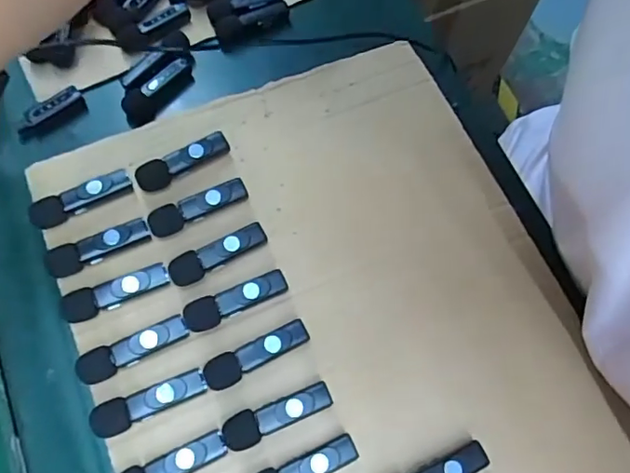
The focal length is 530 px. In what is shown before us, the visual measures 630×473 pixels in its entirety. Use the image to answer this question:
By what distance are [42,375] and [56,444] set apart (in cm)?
4.6

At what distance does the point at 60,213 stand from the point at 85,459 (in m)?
0.16

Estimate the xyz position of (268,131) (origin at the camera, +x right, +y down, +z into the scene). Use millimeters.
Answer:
(-33, -75, 376)

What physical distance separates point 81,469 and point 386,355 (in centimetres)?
21.1

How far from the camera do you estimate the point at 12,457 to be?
0.34 meters

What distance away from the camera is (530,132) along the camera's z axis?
0.51 metres

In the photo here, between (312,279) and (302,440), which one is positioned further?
(312,279)

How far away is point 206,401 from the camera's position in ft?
1.02

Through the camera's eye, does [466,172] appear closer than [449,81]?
Yes

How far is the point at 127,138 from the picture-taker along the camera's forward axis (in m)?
0.37

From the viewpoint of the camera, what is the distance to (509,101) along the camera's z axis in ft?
4.11

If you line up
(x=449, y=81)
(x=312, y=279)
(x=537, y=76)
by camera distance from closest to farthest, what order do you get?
1. (x=312, y=279)
2. (x=449, y=81)
3. (x=537, y=76)

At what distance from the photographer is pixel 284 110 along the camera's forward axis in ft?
1.26

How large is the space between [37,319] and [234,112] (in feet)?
0.65

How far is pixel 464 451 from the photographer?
1.000 ft

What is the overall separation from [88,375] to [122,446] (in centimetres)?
4.5

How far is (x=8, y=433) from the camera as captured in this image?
1.138ft

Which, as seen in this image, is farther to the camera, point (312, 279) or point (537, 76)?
point (537, 76)

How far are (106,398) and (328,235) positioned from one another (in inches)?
6.65

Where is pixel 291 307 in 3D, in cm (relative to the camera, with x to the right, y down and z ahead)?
(-1.5, 4.5, 33.5)

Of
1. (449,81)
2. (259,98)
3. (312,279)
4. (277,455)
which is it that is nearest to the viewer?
(277,455)

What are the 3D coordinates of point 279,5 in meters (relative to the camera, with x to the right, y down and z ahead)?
(-0.030, -0.198, 0.452)

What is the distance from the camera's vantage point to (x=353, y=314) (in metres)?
0.34
